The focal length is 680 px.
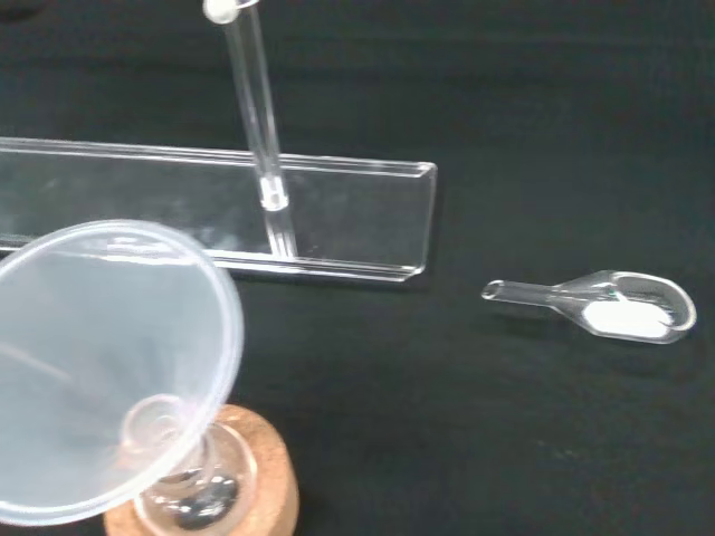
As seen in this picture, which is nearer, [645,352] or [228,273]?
[645,352]

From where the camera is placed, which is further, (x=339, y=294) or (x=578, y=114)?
(x=578, y=114)

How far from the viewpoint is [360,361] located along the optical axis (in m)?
0.36

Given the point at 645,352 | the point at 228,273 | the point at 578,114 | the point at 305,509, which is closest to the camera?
the point at 305,509

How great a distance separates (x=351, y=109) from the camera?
506 mm

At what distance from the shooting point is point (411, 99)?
508 mm

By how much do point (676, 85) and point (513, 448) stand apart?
31.9 cm

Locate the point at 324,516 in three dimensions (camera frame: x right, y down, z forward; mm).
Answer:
(-16, 113, 313)

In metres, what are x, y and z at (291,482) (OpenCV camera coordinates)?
(-0.030, 0.092, 0.295)

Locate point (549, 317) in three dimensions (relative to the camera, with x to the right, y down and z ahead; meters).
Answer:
(0.103, 0.027, 0.375)

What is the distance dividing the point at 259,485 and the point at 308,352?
0.10 m

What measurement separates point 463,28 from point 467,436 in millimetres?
366

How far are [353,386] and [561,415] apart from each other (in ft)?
0.34

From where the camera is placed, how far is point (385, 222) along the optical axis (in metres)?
0.43

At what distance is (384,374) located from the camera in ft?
1.18

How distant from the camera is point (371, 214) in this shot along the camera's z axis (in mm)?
433

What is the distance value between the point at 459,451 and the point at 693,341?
0.14 meters

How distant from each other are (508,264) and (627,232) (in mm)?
76

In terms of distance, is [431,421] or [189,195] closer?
[431,421]

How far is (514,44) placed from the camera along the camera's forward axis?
0.55m

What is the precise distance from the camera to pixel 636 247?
1.322 feet

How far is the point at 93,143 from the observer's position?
498 mm

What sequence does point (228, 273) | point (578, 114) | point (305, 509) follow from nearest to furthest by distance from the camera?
point (305, 509)
point (228, 273)
point (578, 114)
